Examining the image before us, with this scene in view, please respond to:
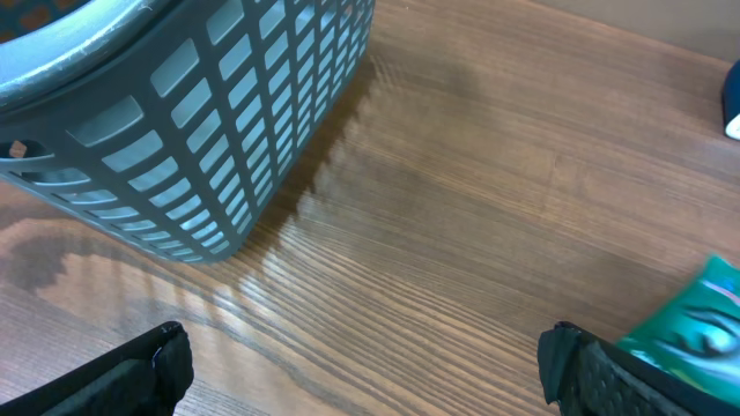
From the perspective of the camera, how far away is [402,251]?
15.01 inches

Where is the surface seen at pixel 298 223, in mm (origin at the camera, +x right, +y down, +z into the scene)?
(-75, 15, 388)

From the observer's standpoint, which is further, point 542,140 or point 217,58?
point 542,140

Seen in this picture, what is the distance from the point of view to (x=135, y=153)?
16.7 cm

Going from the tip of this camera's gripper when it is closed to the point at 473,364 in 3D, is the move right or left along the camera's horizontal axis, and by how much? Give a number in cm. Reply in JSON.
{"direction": "right", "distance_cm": 9.3}

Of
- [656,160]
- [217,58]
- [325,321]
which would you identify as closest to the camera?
[217,58]

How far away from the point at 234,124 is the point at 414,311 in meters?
0.232

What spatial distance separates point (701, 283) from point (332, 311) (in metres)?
0.381

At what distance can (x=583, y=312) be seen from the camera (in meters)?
0.364

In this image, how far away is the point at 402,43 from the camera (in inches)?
20.31

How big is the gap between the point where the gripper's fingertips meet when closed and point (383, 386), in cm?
26.0

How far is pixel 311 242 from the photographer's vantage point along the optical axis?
379 mm

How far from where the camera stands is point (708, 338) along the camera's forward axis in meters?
0.359

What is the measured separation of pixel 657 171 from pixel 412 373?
0.381 m

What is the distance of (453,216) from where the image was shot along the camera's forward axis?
1.320 ft

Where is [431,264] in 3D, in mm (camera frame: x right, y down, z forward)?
(61, 55, 377)

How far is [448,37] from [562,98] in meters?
0.177

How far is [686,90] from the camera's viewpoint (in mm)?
511

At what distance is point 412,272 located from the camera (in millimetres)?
372

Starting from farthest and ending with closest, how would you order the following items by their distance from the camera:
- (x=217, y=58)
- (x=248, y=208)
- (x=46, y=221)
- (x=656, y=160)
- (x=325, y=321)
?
(x=656, y=160) > (x=46, y=221) > (x=325, y=321) > (x=248, y=208) > (x=217, y=58)

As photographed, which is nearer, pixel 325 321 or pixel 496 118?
pixel 325 321

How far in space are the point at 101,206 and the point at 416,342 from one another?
0.267m

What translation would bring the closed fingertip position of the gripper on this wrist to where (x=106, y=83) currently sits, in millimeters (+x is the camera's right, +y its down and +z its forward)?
(-95, -79, 40)

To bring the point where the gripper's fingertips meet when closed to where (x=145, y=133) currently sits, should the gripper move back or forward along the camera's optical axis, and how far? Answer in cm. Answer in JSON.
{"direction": "forward", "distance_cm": 6.8}

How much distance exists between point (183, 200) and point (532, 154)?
0.383 metres

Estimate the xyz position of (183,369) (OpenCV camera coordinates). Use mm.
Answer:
(-47, 40, 94)

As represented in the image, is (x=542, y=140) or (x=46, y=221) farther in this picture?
(x=542, y=140)
